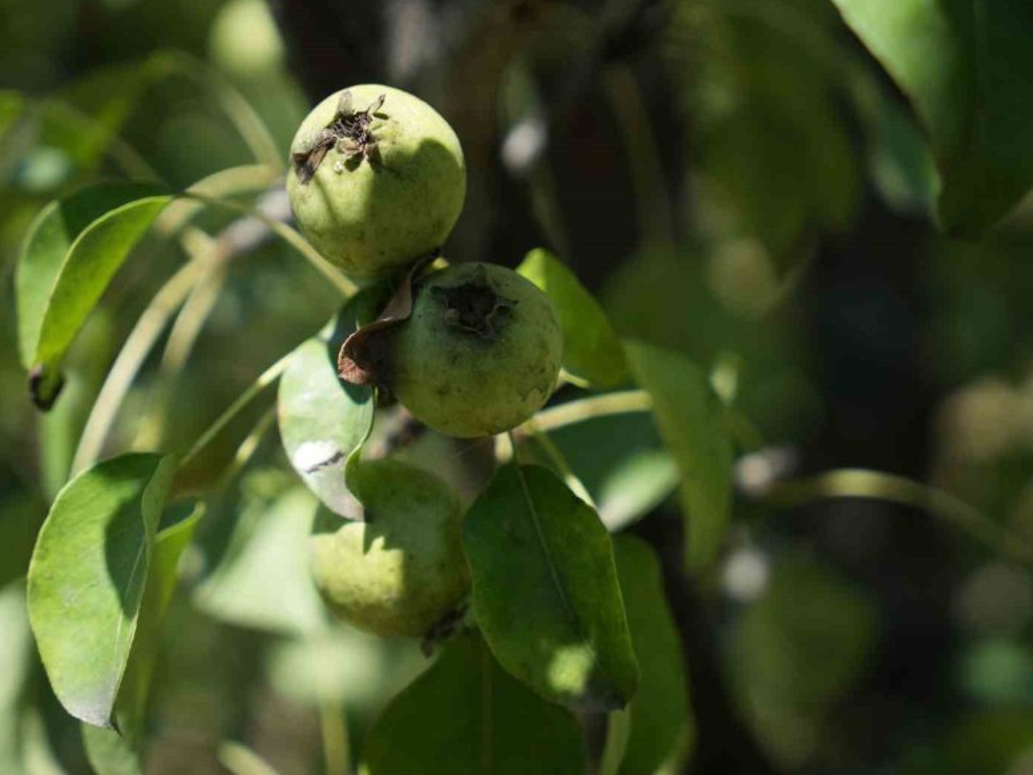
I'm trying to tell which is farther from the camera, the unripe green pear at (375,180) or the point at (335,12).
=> The point at (335,12)
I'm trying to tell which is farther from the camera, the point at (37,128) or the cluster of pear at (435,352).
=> The point at (37,128)
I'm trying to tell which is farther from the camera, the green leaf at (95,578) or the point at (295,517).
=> The point at (295,517)
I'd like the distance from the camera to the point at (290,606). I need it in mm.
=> 478 mm
